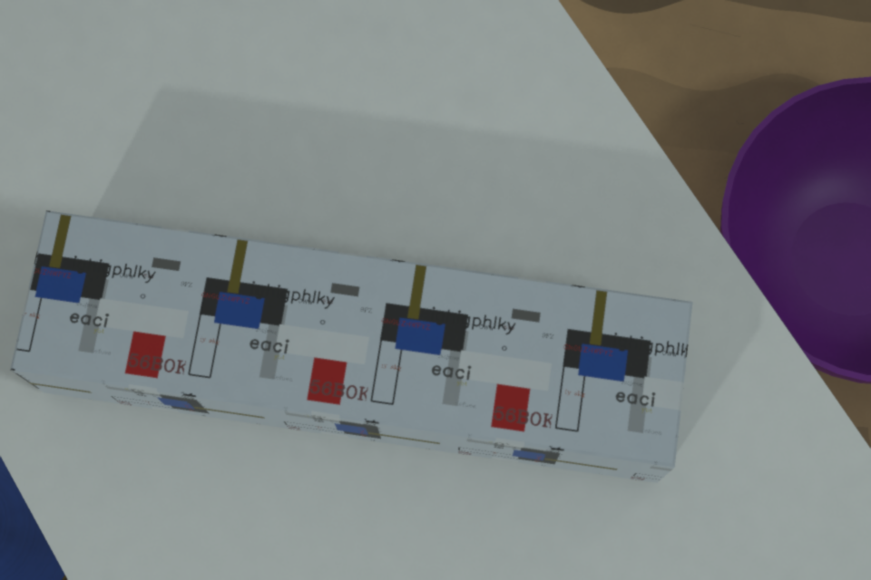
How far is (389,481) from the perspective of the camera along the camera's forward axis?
44.1 centimetres

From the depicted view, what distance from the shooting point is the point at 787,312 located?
74.6cm

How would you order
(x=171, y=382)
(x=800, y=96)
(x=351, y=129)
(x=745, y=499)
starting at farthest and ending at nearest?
1. (x=800, y=96)
2. (x=351, y=129)
3. (x=745, y=499)
4. (x=171, y=382)

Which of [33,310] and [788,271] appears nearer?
[33,310]

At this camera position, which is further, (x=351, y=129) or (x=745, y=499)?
(x=351, y=129)

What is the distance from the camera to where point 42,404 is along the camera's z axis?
1.468ft

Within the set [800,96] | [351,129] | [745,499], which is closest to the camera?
[745,499]

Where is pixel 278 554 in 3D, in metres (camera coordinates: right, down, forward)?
(-0.046, 0.078, 0.436)

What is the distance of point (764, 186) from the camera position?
752 mm

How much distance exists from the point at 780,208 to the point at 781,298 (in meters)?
0.048

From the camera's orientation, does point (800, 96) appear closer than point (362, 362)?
No

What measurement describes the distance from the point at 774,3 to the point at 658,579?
1.493 ft

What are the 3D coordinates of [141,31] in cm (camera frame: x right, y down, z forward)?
(-9.5, -8.4, 47.8)

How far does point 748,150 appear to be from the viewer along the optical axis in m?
0.718

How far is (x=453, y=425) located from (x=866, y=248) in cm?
41.9

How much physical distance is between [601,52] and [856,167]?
147mm

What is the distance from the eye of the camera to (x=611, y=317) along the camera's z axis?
1.361 feet

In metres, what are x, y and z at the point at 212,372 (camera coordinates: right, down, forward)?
(-0.062, 0.023, 0.412)

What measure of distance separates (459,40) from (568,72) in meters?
0.037

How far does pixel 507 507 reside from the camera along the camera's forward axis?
43.9 centimetres

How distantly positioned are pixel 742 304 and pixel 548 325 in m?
0.074

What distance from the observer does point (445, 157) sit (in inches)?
18.35

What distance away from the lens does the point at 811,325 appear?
2.451ft
